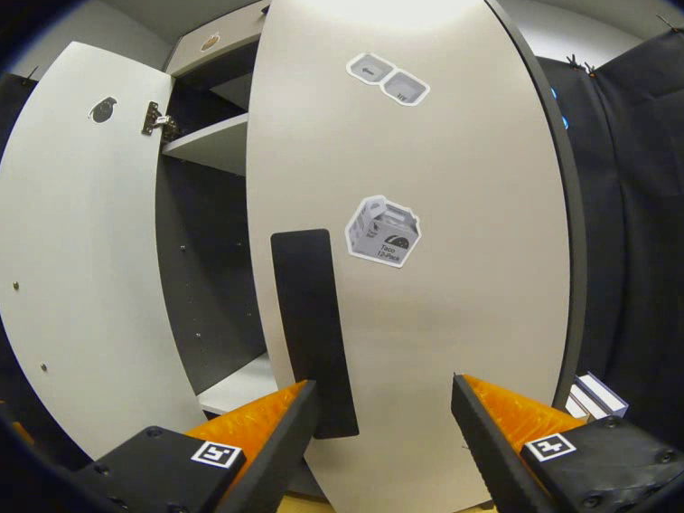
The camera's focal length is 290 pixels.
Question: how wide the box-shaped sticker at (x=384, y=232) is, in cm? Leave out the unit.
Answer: 5.1

